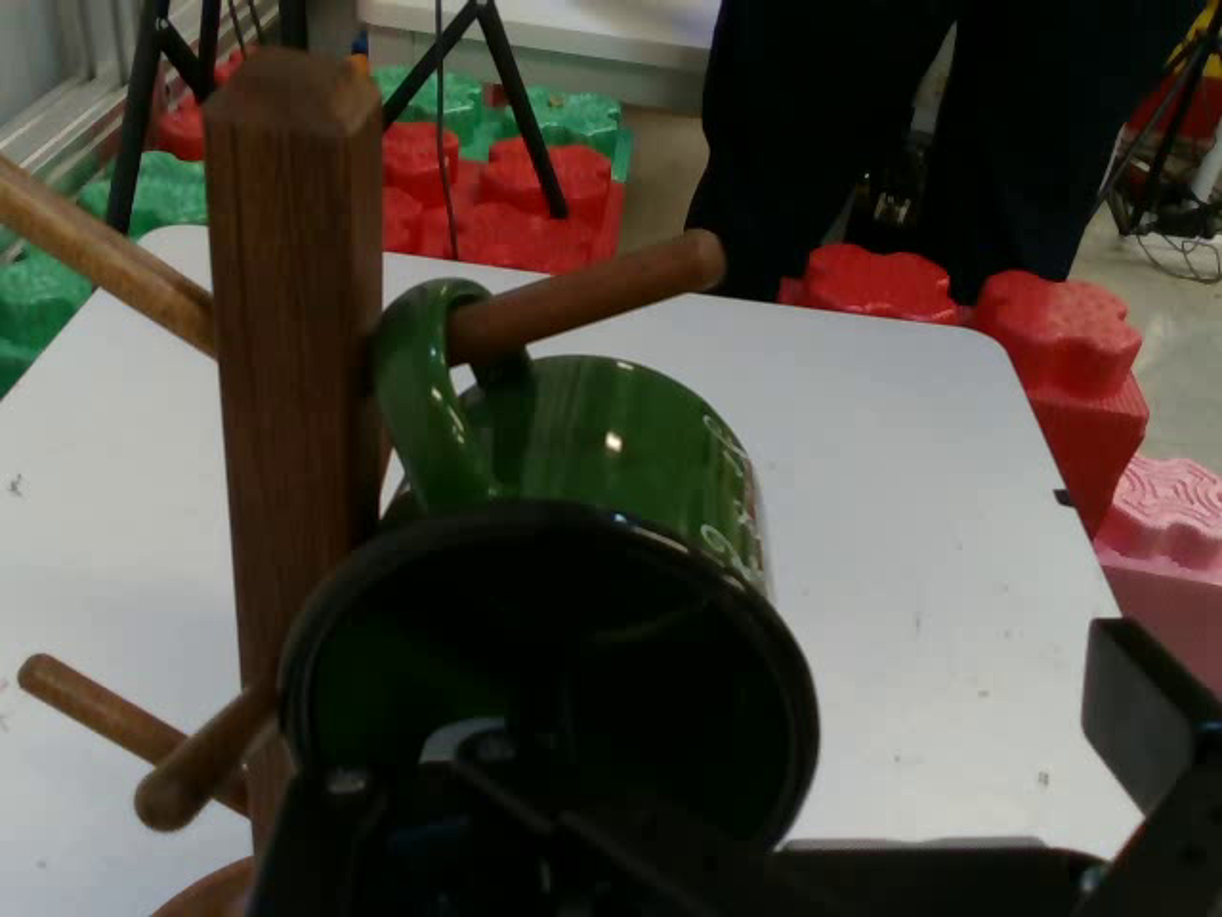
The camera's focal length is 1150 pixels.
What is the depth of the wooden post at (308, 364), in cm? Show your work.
Physical size ≈ 2.2 cm
Endpoints: (221, 366), (364, 363)
Size in pixels = √((364 - 221)² + (366 - 363)²) = 143 px
Depth = focal length × physical size / size in pixels = 1150 × 2.2 / 143 = 17.7 cm
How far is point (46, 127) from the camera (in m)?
0.94
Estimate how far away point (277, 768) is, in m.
0.24
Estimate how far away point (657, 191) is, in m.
2.40
